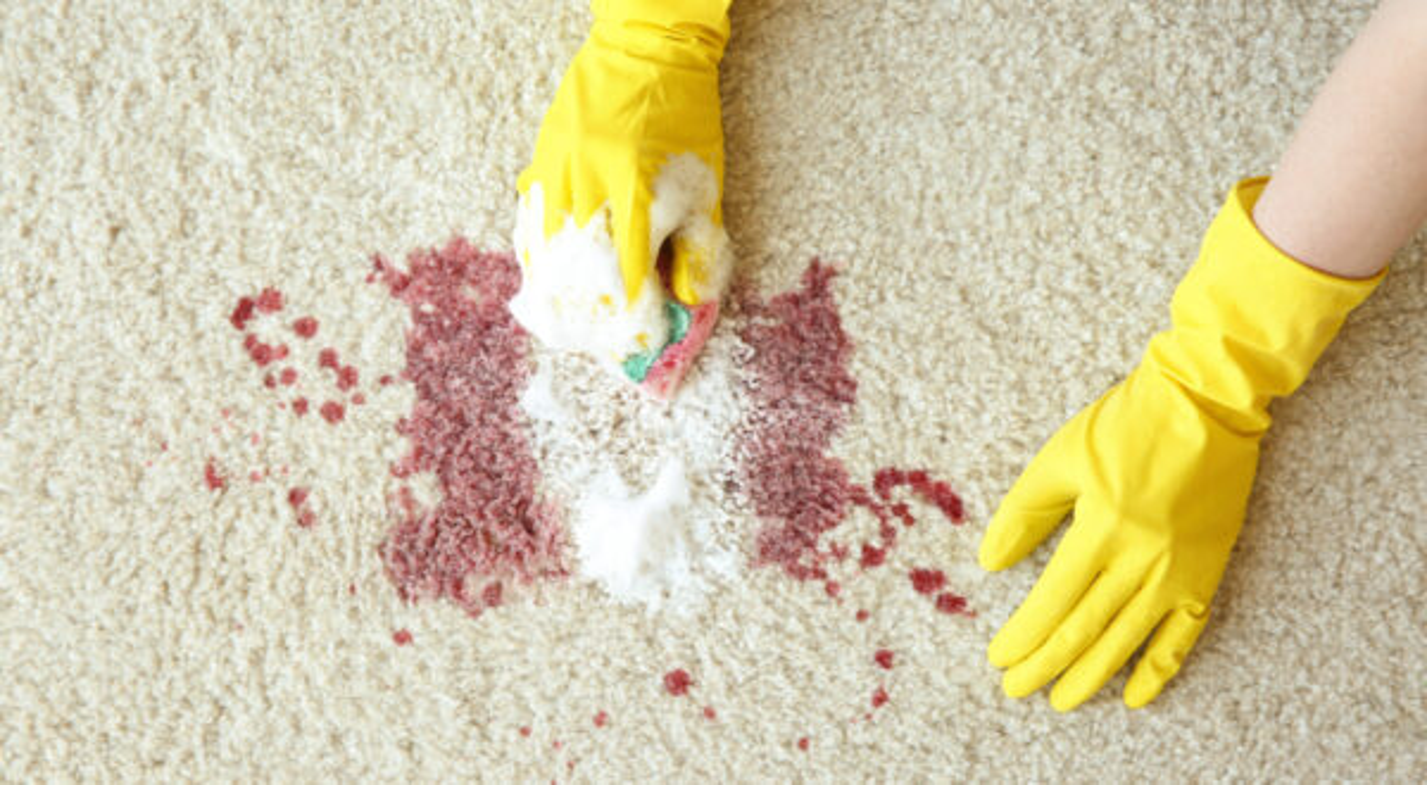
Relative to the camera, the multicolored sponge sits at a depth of 87.0 centimeters.
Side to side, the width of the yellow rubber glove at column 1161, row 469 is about 9.6 centimeters.
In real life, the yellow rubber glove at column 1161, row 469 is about 27.7 centimeters long.
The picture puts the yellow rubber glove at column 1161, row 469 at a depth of 82.6 centimeters.
